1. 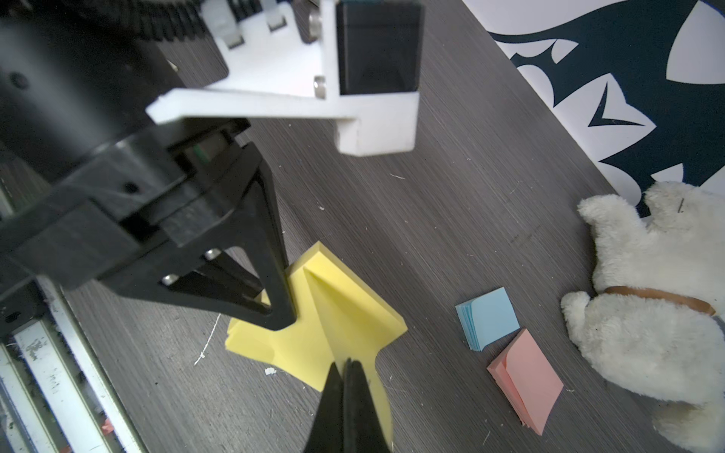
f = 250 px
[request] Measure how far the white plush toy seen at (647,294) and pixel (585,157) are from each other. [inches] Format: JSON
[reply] {"answer_in": 9.5}
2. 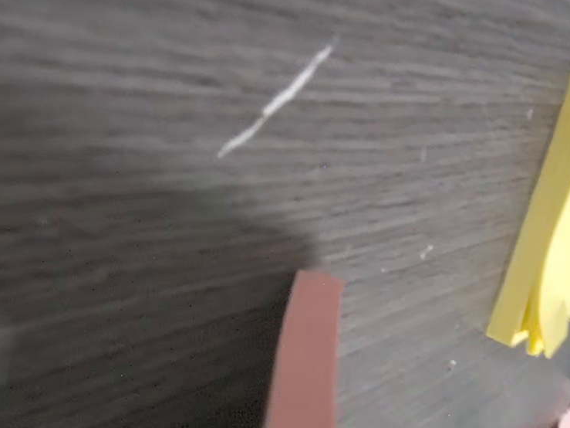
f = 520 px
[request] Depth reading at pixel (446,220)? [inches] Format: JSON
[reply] {"answer_in": 4.6}
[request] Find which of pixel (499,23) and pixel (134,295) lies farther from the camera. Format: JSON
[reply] {"answer": "pixel (499,23)"}
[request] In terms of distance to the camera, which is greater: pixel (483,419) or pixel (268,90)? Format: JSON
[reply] {"answer": "pixel (483,419)"}
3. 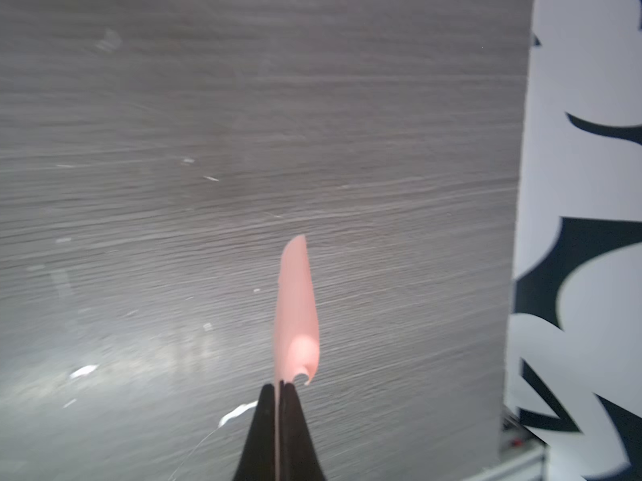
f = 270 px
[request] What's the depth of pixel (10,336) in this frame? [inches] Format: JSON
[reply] {"answer_in": 5.5}
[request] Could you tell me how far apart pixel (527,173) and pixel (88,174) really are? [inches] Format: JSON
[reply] {"answer_in": 14.6}
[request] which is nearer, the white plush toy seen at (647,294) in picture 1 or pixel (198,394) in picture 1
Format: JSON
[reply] {"answer": "pixel (198,394) in picture 1"}
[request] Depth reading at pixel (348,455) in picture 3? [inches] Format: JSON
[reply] {"answer_in": 9.9}
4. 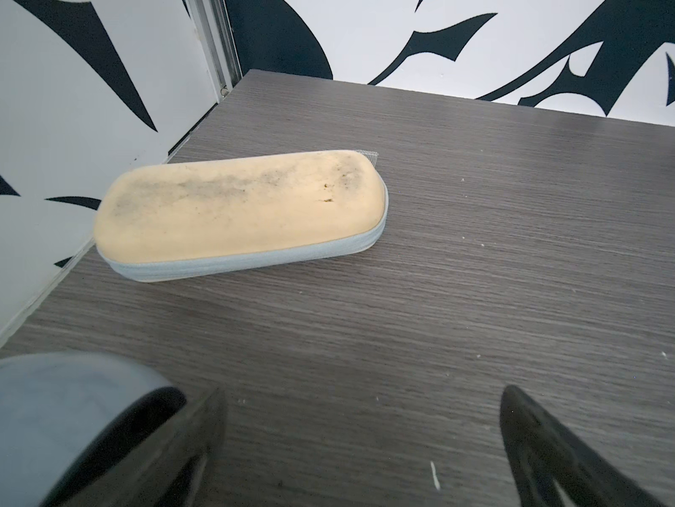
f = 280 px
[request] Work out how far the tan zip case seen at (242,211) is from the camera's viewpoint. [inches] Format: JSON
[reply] {"answer_in": 6.9}
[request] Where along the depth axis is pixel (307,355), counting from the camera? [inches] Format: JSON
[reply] {"answer_in": 6.5}
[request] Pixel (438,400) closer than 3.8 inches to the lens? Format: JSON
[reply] {"answer": false}
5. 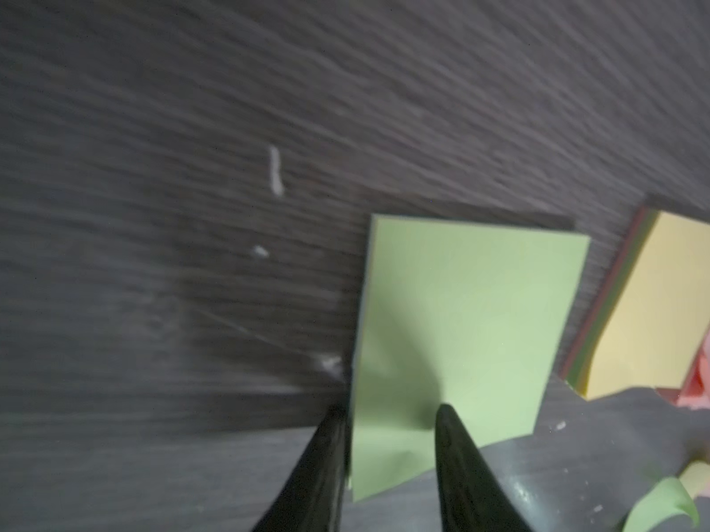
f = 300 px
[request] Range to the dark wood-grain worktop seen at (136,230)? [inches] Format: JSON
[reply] {"answer_in": 2.6}
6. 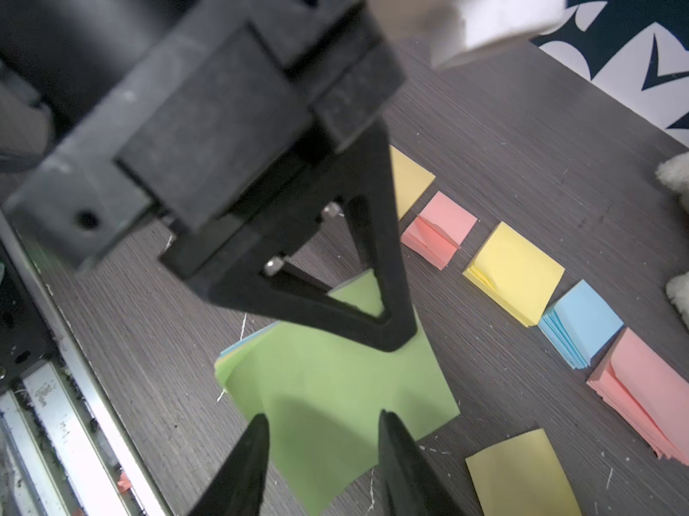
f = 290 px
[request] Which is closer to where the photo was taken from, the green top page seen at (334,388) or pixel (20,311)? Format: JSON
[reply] {"answer": "green top page seen at (334,388)"}
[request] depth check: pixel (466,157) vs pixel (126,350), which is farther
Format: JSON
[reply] {"answer": "pixel (466,157)"}
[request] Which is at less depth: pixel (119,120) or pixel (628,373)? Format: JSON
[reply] {"answer": "pixel (119,120)"}
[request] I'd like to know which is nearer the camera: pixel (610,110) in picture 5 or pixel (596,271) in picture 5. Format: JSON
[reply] {"answer": "pixel (610,110) in picture 5"}
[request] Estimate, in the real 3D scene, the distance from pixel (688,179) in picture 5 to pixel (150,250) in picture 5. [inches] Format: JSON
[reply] {"answer_in": 6.9}
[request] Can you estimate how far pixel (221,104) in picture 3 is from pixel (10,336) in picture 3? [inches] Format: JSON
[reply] {"answer_in": 7.5}
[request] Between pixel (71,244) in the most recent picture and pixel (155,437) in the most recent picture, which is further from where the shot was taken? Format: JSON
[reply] {"answer": "pixel (155,437) in the most recent picture"}
